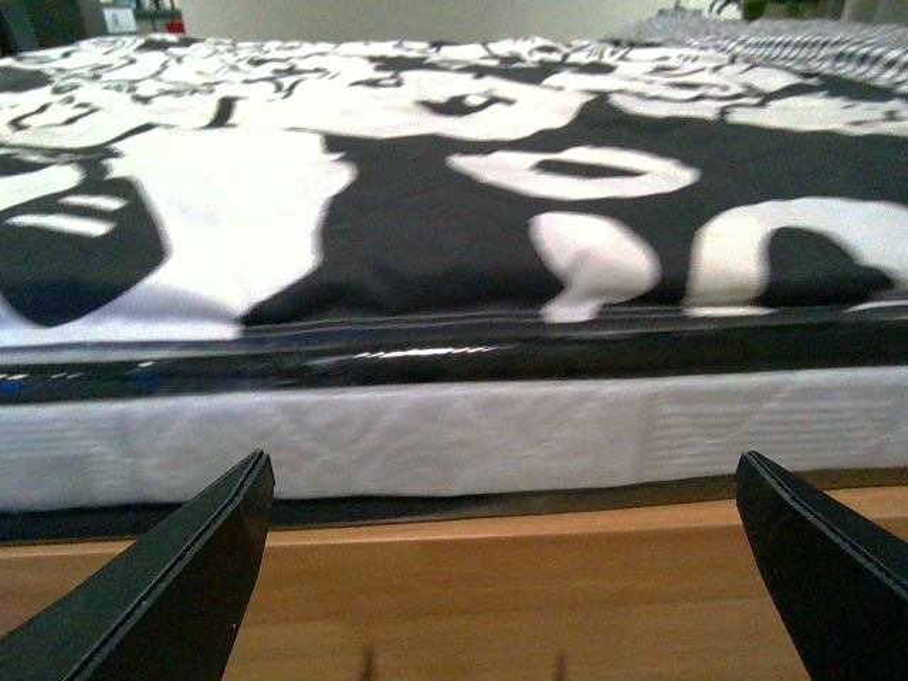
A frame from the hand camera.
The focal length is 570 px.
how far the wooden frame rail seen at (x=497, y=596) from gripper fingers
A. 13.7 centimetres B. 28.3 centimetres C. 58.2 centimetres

A

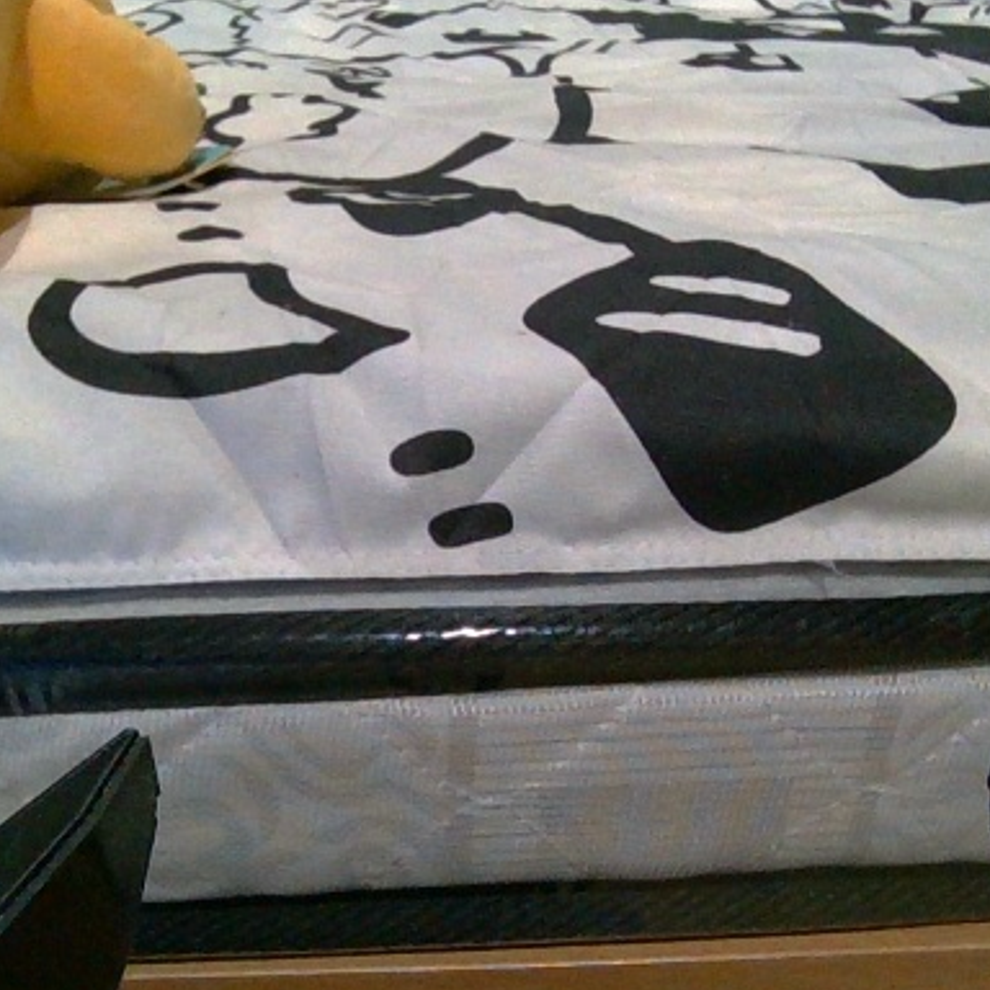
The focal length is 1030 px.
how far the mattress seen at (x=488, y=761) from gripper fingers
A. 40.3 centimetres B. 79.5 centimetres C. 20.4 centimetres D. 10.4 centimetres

D

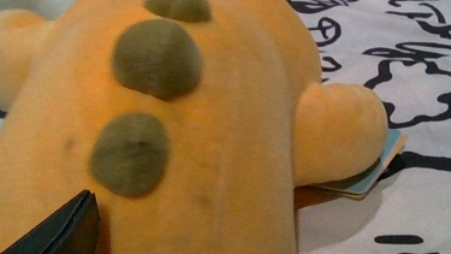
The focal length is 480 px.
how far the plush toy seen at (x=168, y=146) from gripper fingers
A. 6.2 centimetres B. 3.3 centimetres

B

